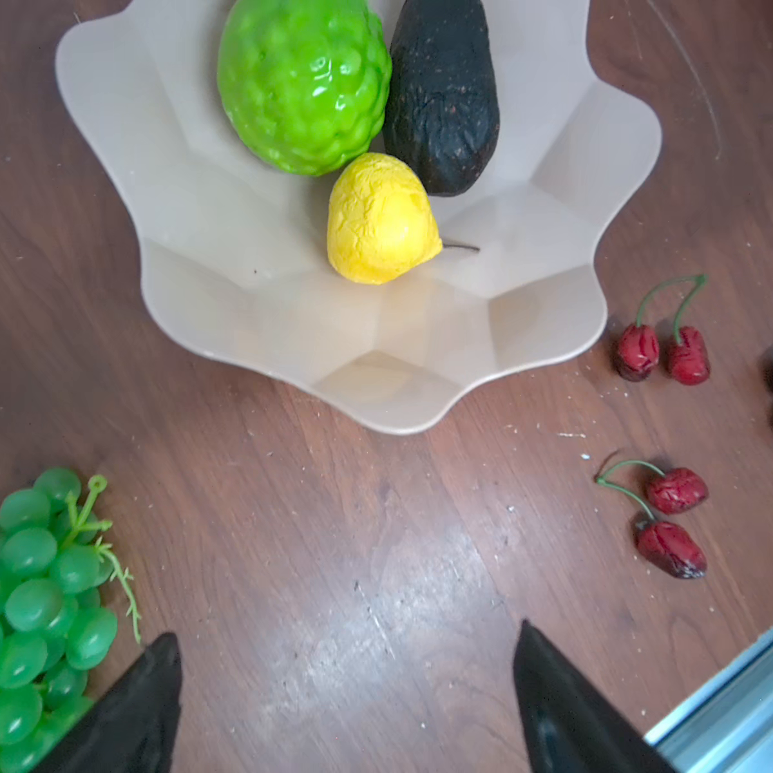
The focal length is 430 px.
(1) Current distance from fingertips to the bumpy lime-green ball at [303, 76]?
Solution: 193 millimetres.
